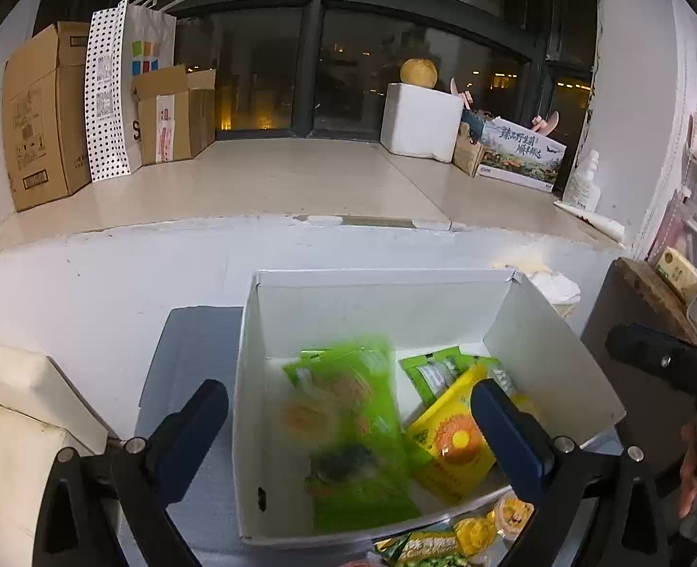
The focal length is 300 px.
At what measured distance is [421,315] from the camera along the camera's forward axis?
0.306 metres

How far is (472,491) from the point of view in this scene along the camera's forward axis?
0.196 m

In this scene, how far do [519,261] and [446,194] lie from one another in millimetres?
159

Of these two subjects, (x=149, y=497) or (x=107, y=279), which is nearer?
(x=149, y=497)

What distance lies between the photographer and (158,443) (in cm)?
6.1

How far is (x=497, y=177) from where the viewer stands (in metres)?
0.639

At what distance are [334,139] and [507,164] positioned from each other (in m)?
0.457

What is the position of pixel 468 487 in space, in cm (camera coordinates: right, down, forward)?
(10.4, 17.5, 19.6)

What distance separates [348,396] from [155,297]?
0.289 meters

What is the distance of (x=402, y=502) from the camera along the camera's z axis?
179 mm

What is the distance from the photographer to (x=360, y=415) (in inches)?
9.48

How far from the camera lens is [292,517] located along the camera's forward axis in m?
0.178

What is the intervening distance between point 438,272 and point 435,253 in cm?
10.2

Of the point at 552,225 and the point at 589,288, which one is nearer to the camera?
the point at 552,225

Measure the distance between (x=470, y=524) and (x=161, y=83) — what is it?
2.586 feet

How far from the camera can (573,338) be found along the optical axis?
0.709ft

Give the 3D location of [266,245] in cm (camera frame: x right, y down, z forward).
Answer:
(-9.4, -4.4, 33.1)

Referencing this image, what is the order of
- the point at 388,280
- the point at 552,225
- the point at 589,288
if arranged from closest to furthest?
the point at 388,280
the point at 552,225
the point at 589,288

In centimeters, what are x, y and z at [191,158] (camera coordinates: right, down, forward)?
(-33.0, -26.6, 52.2)

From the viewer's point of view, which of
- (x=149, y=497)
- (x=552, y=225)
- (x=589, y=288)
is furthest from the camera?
(x=589, y=288)

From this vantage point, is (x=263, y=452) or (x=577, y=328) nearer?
(x=263, y=452)

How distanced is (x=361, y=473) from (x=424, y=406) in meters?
0.106

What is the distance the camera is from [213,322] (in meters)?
0.347
